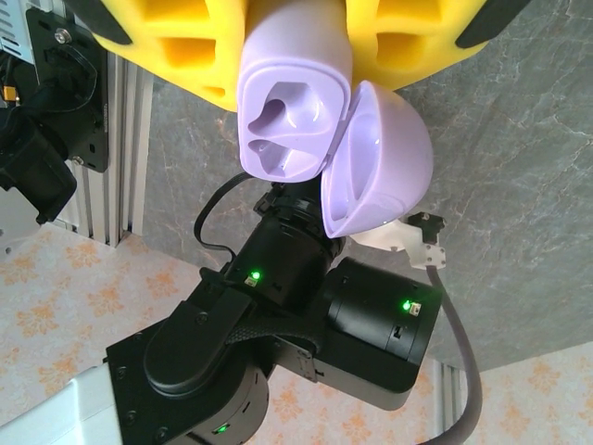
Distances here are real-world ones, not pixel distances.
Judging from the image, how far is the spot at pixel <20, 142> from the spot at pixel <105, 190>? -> 227 mm.
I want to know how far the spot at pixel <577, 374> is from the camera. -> 562 mm.
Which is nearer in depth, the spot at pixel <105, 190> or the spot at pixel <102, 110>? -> The spot at pixel <102, 110>.
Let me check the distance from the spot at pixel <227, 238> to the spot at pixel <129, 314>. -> 226 mm.
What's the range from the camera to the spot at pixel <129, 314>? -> 611 mm.
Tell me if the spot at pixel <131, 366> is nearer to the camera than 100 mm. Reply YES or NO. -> NO.
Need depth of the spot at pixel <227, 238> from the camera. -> 559 mm.
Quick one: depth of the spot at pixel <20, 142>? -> 313 mm.
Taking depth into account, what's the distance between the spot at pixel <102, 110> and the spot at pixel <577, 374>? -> 764 mm.
